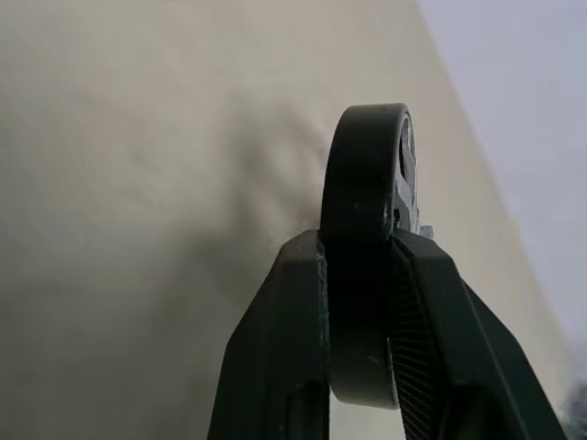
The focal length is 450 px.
distance between the surface at (316,306) and the surface at (467,287) (inches): 1.0
distant one of the surface at (434,8), the surface at (467,287): surface at (434,8)
3D distance between the surface at (303,307) and the surface at (105,242) (inches): 2.0
sensor-to-surface at (303,307) distance (inches): 2.6
the surface at (341,154) depth (from camera) (inches): 3.6
the surface at (316,306) camera range (inches): 2.6
camera range to the surface at (312,251) (inches): 3.1
